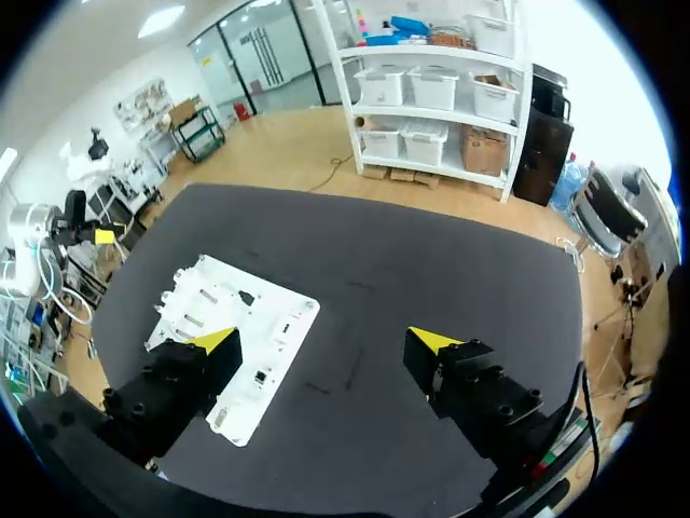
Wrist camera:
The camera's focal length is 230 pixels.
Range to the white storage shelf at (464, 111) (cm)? 94.5cm.
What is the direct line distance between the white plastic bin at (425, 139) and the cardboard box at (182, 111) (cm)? Just about 338.0cm.
